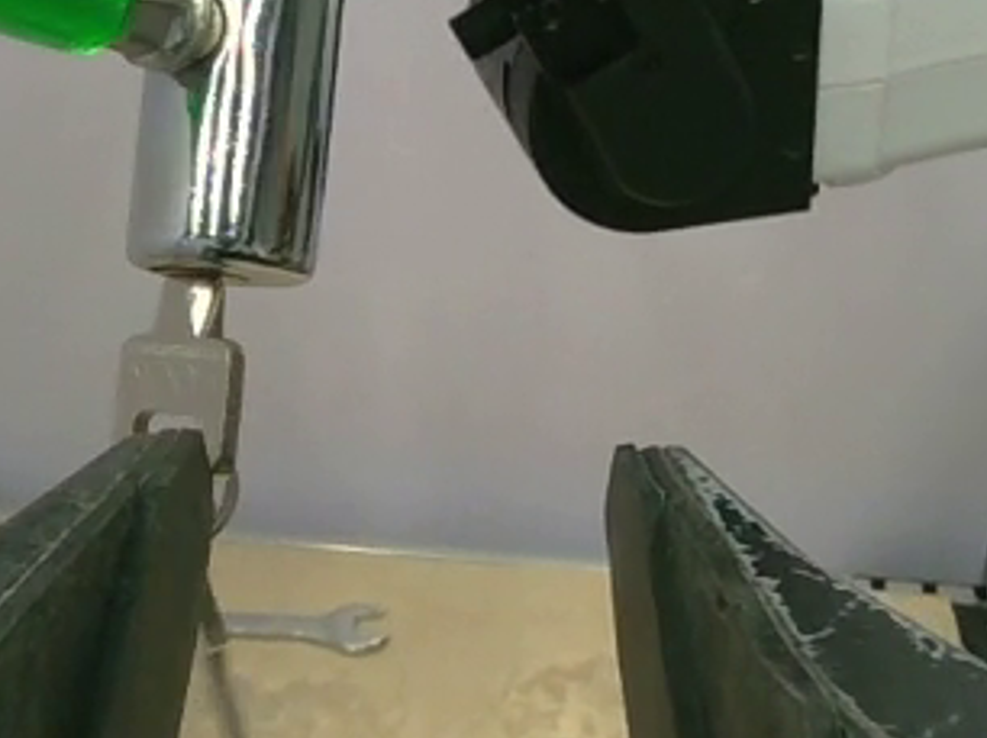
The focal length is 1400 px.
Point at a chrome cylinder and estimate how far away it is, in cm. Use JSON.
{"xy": [233, 124], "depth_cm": 15.1}
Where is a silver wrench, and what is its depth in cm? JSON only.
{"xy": [340, 630], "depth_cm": 76.3}
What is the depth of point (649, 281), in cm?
78.3
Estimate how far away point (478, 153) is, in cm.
76.1
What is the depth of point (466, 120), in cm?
75.2
